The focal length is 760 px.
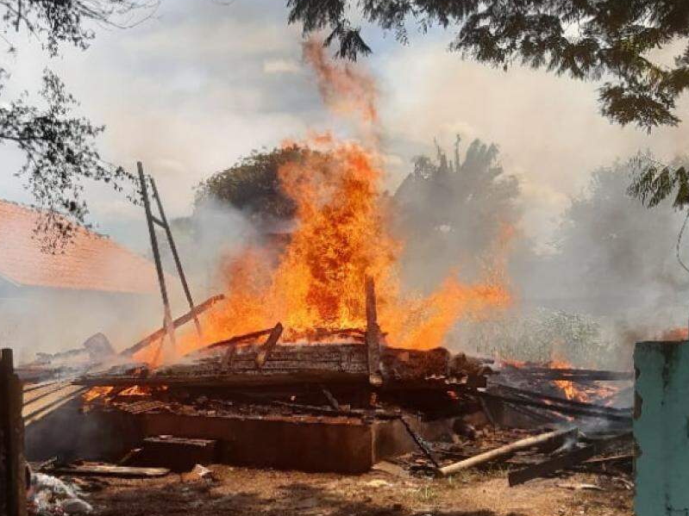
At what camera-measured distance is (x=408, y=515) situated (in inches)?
316

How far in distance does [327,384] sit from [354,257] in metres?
7.07

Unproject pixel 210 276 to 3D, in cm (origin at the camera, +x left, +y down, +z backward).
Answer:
(647, 92, -3636)

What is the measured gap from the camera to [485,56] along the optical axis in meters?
9.22

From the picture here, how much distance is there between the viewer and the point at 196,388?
12.8 meters

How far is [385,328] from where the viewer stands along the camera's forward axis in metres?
17.4

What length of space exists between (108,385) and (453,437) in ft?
19.6

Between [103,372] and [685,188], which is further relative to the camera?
[103,372]

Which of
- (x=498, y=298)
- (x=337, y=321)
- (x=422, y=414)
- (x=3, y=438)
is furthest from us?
(x=498, y=298)

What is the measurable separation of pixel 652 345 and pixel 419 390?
8515 millimetres

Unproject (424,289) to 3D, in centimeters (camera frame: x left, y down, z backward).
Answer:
(-393, 154, -3819)

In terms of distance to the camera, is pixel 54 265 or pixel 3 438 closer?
pixel 3 438

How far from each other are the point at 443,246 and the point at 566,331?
10.7m

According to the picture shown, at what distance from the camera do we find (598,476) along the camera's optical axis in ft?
32.3

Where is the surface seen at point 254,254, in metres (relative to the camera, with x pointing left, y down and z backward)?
(4.17, -0.16, -35.05)

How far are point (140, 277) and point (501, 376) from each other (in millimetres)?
23575

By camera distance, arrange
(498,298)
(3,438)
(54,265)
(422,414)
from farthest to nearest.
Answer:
(54,265)
(498,298)
(422,414)
(3,438)

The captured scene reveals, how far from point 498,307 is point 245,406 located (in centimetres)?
1736

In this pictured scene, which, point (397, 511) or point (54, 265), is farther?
point (54, 265)

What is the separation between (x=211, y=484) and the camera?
9787 mm

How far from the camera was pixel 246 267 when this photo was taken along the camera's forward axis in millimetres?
33778

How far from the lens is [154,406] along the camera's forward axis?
40.3 feet

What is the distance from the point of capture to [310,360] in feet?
42.4
